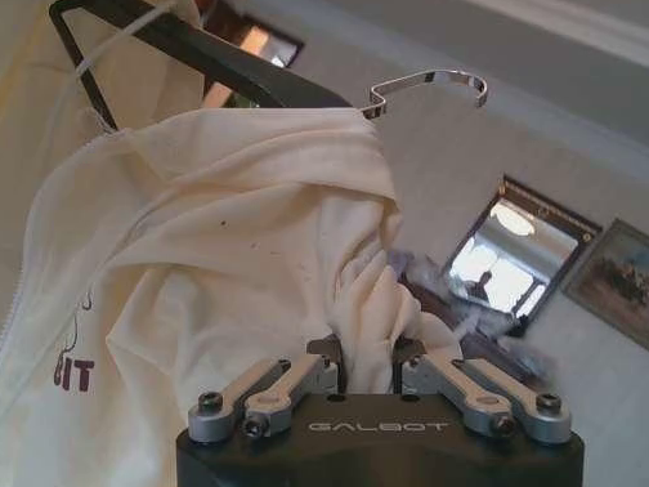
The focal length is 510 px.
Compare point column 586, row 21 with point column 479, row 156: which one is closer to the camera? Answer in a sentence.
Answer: Point column 586, row 21 and point column 479, row 156 differ in depth, and the closer of them is point column 586, row 21.
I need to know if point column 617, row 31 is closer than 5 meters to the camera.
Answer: Yes
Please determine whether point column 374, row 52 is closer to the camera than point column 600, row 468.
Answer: No
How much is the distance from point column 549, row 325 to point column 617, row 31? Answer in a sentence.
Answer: The distance separating point column 549, row 325 and point column 617, row 31 is roughly 1.84 meters.
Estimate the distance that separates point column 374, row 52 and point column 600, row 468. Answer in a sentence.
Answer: From point column 374, row 52 to point column 600, row 468 it is 3.62 meters.
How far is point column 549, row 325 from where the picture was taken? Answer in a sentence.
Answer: The picture puts point column 549, row 325 at a depth of 3.35 meters.
